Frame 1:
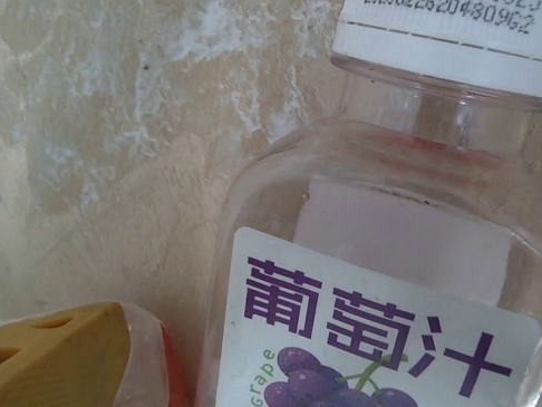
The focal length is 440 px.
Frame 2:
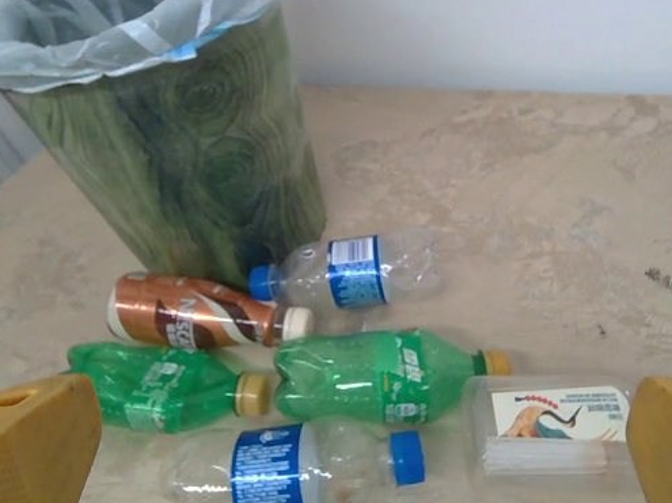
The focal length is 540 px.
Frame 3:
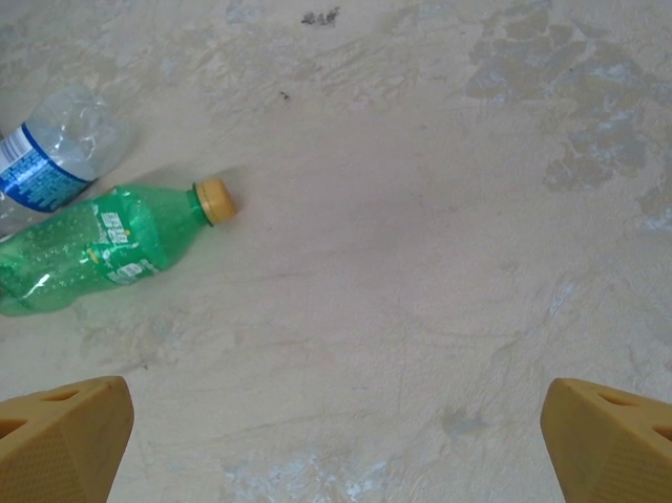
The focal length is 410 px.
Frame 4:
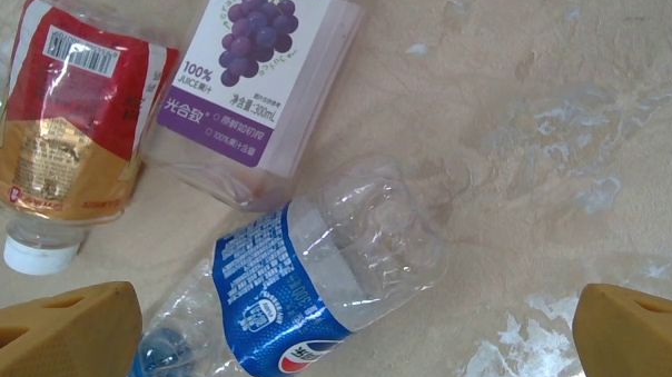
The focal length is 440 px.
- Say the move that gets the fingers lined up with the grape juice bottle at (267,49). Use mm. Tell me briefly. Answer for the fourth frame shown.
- The offset is 37 millimetres left and 27 millimetres up.
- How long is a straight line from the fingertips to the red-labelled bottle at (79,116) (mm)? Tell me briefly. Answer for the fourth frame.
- About 147 millimetres.
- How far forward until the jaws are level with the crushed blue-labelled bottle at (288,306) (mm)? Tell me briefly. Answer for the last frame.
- 46 millimetres.
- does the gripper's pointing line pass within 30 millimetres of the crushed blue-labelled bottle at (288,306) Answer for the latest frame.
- no
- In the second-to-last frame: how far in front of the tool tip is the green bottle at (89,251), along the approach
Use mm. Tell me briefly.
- That'd be 152 millimetres.
